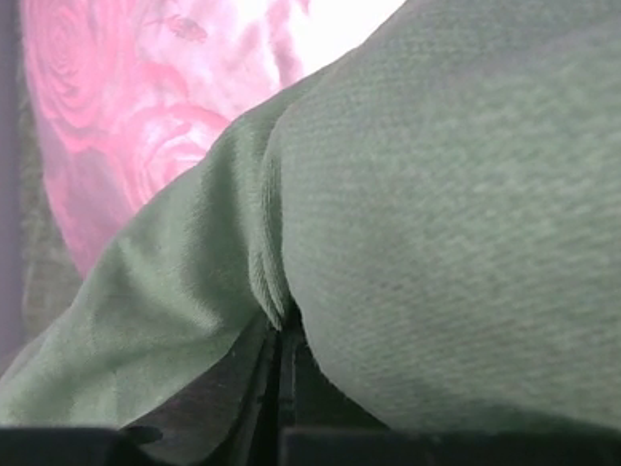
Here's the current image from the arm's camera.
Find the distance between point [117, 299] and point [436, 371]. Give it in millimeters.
87 millimetres
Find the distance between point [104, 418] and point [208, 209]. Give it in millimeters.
55 millimetres
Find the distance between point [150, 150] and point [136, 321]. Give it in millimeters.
187 millimetres
